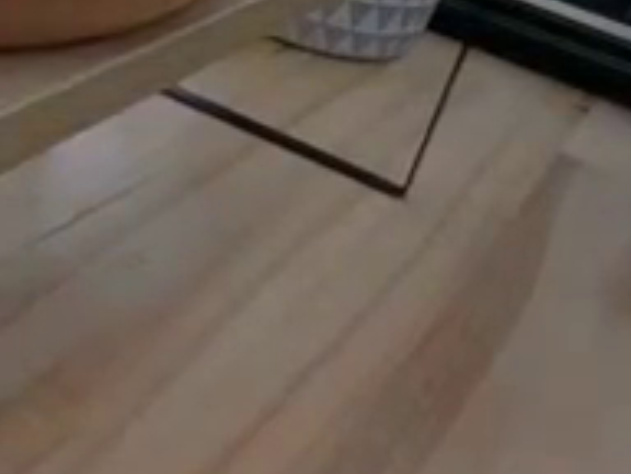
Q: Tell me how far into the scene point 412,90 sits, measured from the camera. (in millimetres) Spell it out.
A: Six hundred seventy-seven millimetres
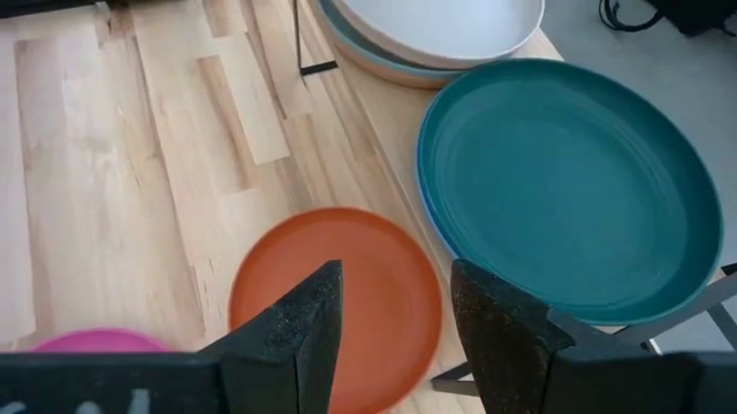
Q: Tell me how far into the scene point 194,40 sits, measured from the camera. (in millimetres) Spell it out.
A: Four hundred ninety millimetres
